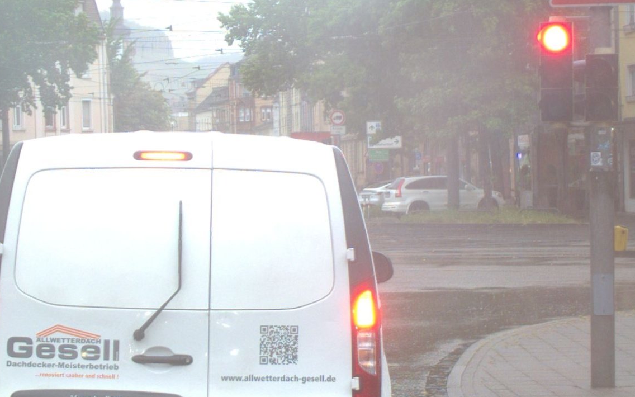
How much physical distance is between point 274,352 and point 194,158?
817mm

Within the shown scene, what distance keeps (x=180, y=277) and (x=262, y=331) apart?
0.38m

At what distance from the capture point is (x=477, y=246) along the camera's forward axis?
754 centimetres

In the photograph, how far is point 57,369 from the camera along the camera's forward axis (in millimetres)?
7416

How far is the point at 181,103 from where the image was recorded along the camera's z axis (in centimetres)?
746

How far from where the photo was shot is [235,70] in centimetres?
746

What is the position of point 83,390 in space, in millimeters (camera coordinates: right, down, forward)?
(-909, 740, 7382)

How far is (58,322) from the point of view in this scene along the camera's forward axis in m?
7.42

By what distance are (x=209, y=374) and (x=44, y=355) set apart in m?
0.64

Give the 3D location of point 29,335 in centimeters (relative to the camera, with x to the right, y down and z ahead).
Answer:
(-112, 53, 740)

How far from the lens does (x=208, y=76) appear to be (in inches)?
293

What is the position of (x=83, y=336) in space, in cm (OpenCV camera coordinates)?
(-91, 53, 741)

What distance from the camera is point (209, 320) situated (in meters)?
7.40

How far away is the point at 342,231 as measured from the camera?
7.50 metres

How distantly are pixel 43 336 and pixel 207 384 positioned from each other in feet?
2.19

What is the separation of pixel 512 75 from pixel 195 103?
58.2 metres

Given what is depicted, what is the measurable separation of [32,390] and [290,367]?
3.32ft

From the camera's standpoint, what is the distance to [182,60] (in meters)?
7.39
